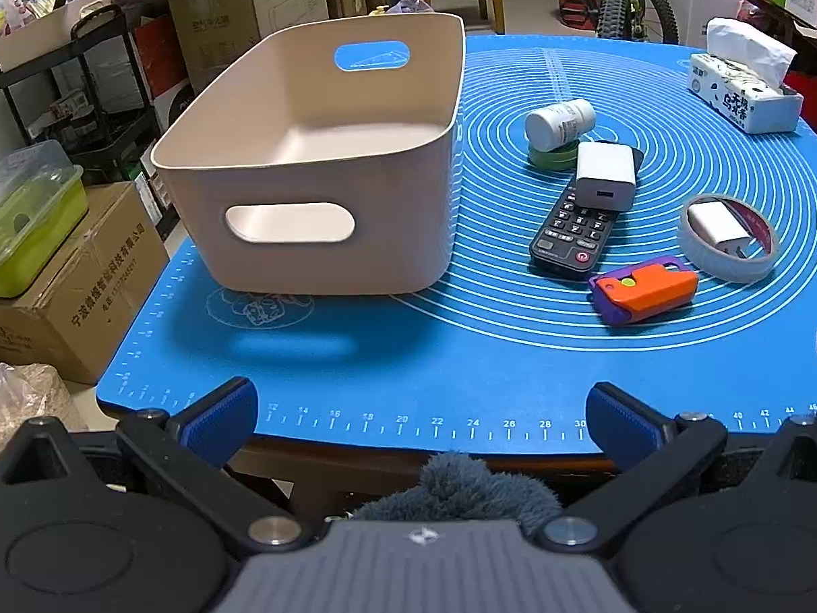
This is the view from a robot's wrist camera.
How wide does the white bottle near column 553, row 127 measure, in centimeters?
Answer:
about 3.6 centimetres
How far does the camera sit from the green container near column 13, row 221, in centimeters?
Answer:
about 74.8 centimetres
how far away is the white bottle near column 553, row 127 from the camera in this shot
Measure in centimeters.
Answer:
about 40.8 centimetres
